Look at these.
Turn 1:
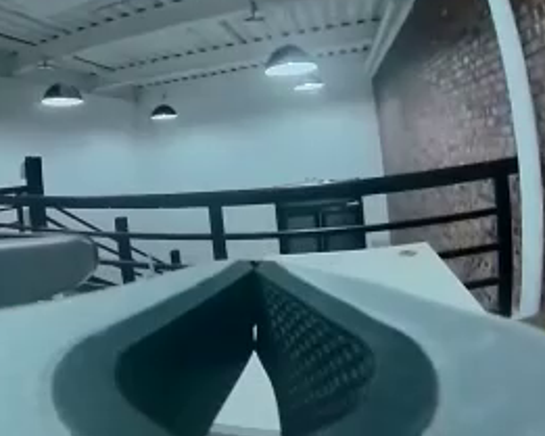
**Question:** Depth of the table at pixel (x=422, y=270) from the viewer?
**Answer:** approx. 0.96 m

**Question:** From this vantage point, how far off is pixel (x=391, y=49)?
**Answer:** approx. 3.75 m

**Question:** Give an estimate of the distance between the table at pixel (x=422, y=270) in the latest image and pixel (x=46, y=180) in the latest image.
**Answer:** approx. 5.53 m

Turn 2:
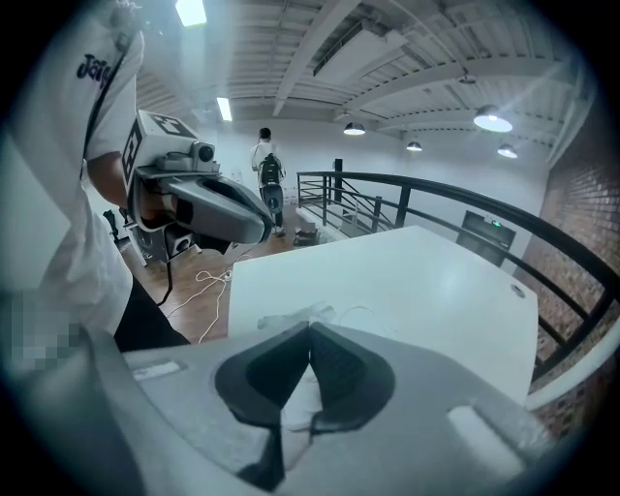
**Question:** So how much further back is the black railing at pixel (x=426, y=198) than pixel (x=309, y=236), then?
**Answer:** approx. 2.65 m

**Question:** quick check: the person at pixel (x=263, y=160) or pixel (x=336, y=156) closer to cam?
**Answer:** the person at pixel (x=263, y=160)

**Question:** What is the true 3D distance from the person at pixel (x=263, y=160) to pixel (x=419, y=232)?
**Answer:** approx. 2.12 m

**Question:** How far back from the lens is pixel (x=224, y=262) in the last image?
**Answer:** approx. 1.77 m

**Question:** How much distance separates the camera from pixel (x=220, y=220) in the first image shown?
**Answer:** approx. 1.66 m

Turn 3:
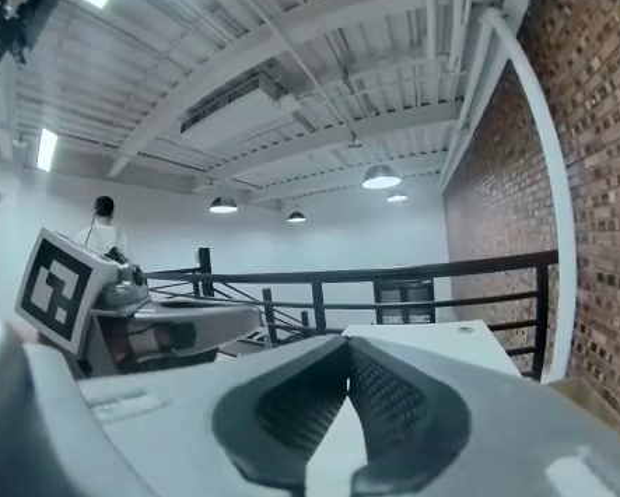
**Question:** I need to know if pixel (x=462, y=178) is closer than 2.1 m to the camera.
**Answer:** no

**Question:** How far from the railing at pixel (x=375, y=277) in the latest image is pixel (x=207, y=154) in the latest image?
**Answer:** approx. 3.96 m

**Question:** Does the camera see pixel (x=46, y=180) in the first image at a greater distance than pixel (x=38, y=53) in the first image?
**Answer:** yes

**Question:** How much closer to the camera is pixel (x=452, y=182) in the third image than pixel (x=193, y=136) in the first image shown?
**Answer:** 1.81 m

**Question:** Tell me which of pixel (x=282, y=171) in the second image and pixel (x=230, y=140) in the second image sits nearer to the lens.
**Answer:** pixel (x=282, y=171) in the second image

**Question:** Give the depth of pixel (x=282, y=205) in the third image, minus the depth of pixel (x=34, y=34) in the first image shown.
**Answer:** 3.72 m

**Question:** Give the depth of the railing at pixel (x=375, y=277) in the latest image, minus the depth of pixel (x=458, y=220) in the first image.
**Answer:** -0.20 m

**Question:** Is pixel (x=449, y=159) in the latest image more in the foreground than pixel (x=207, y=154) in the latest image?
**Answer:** yes

